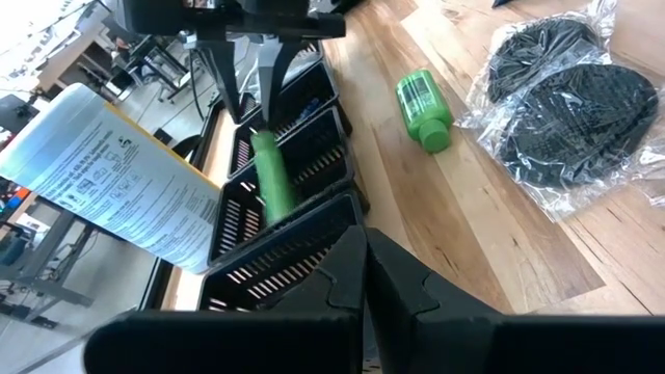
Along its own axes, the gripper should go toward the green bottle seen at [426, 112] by 0.067 m to the right and 0.020 m up.
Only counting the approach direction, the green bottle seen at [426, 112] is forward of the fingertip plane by 0.193 m.
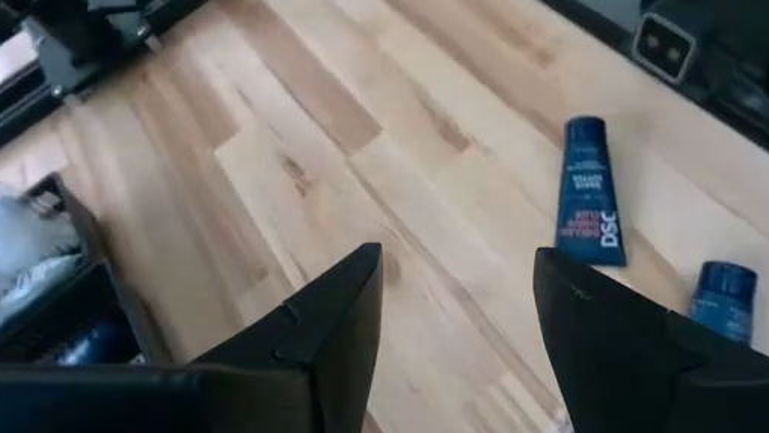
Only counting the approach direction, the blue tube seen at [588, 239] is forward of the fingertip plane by 0.198 m.
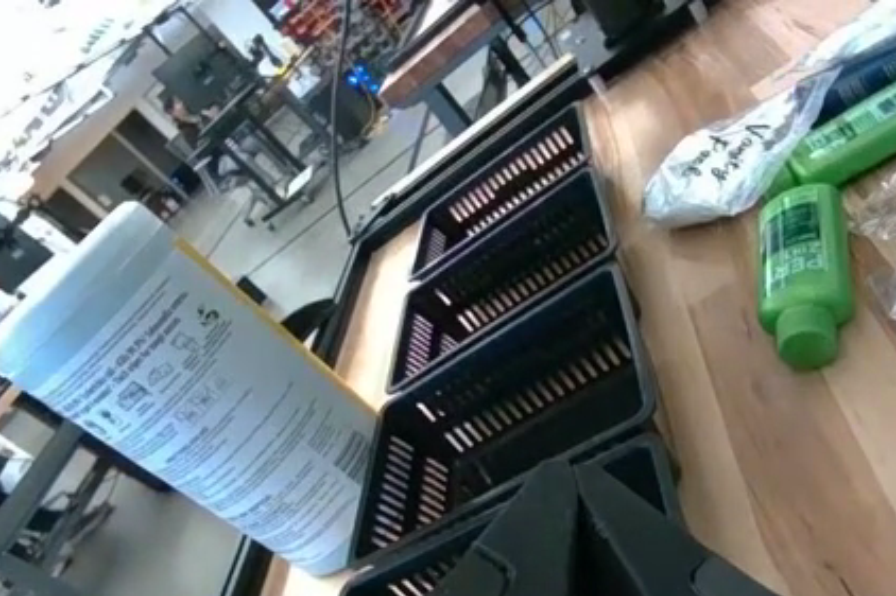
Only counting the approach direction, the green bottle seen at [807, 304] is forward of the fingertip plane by 0.176 m.
